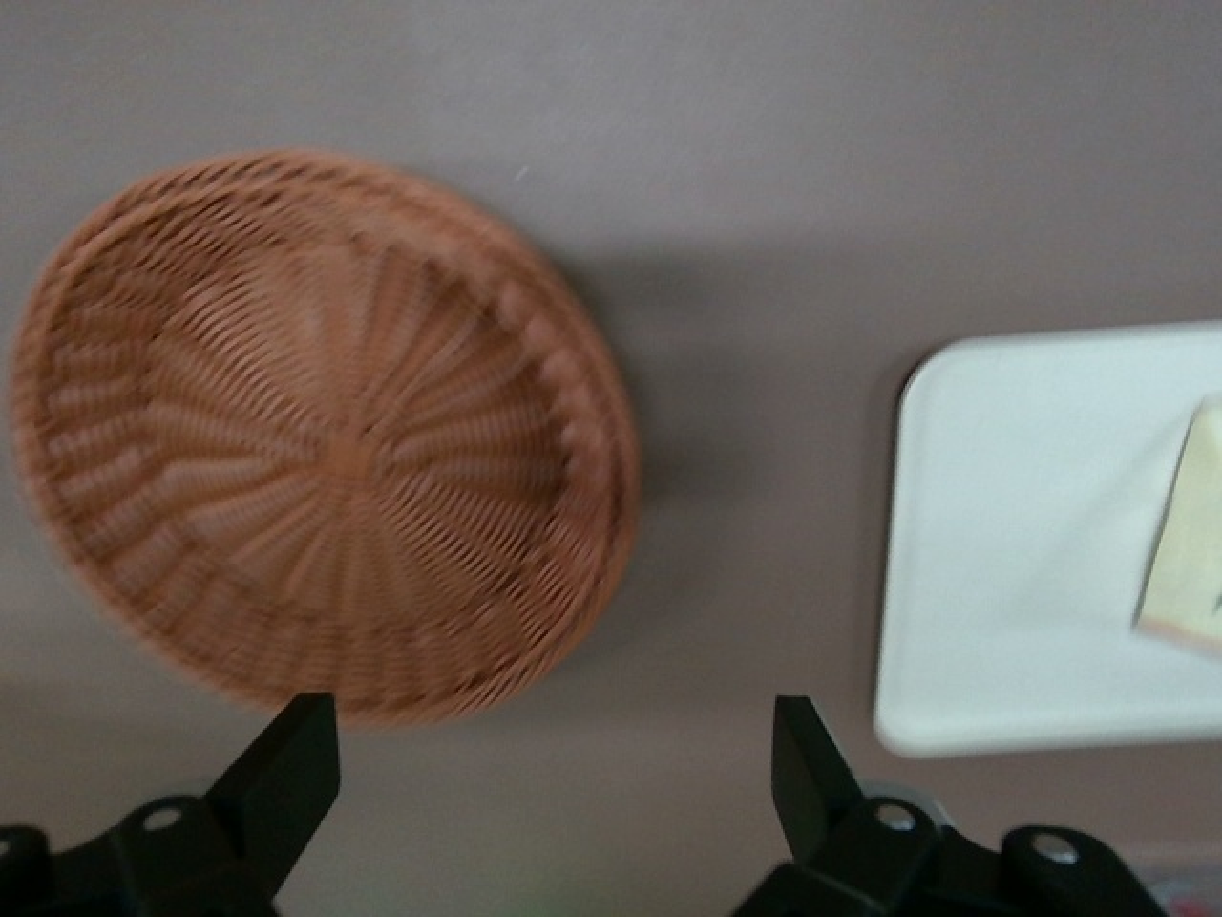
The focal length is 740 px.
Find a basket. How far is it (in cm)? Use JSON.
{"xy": [316, 440], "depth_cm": 38.7}
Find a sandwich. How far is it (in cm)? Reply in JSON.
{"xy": [1188, 554], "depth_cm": 42.9}
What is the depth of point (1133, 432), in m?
0.400
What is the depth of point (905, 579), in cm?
43.4
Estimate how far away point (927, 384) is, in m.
0.388
